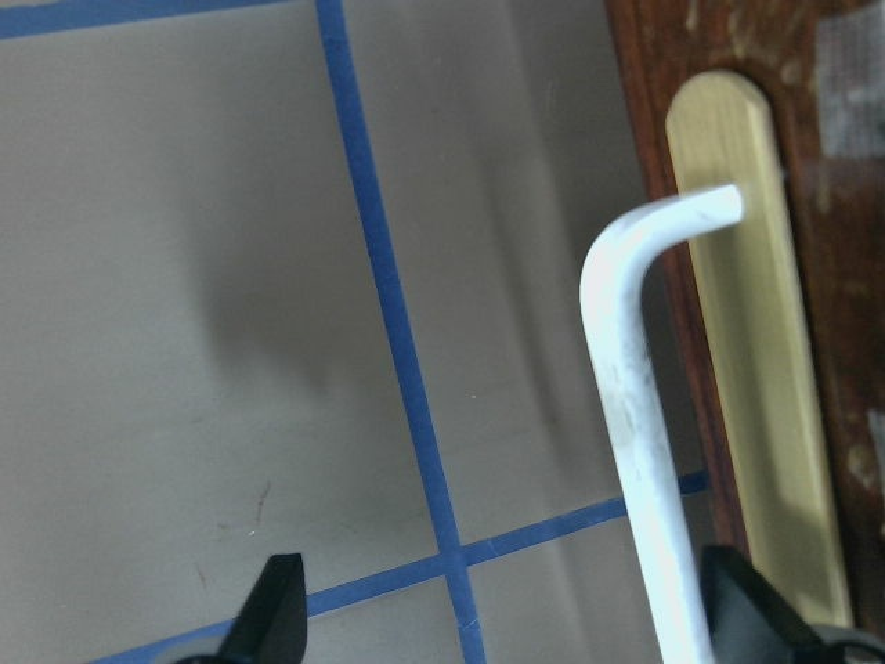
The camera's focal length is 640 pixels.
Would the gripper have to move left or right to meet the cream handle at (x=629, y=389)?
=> Right.
